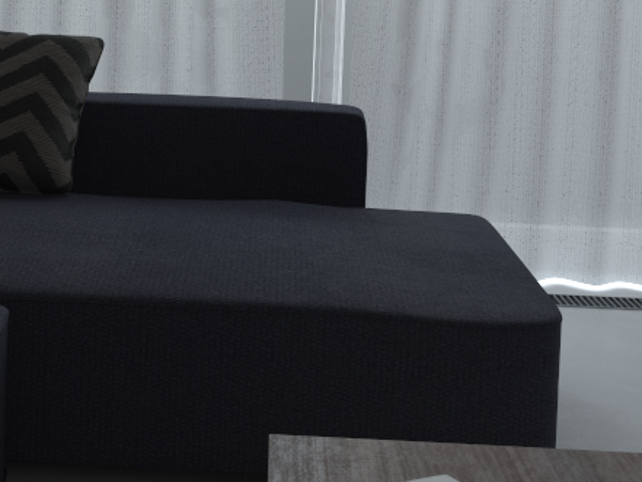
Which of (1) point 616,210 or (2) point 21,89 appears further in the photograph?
(1) point 616,210

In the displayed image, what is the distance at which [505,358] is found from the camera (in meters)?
2.02

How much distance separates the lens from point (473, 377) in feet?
6.65

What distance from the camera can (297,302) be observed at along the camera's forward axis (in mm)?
2010

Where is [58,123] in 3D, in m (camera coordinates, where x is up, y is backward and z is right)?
(0.24, -2.61, -0.54)

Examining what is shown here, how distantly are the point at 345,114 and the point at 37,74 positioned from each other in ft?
2.18

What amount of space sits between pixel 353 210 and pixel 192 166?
38 centimetres

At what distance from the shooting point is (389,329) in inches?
78.9

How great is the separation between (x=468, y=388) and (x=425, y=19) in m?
1.54

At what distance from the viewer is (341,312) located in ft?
6.56

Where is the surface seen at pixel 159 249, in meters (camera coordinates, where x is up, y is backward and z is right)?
(-0.01, -2.20, -0.27)

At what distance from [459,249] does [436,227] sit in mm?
193

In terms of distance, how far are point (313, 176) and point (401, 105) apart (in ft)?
2.04

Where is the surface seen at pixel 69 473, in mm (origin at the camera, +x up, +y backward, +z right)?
(-362, -2098, -398)

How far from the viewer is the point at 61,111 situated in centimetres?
263

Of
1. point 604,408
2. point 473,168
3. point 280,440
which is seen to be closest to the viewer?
point 280,440

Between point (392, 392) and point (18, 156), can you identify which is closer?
point (392, 392)

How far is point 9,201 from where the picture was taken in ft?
8.20

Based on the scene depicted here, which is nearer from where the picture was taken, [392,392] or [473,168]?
[392,392]

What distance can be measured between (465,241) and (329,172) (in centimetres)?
43

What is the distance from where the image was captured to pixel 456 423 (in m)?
2.04

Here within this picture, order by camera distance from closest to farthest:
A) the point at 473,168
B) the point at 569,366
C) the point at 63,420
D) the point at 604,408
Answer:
the point at 63,420 < the point at 604,408 < the point at 569,366 < the point at 473,168

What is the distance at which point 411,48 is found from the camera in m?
3.31
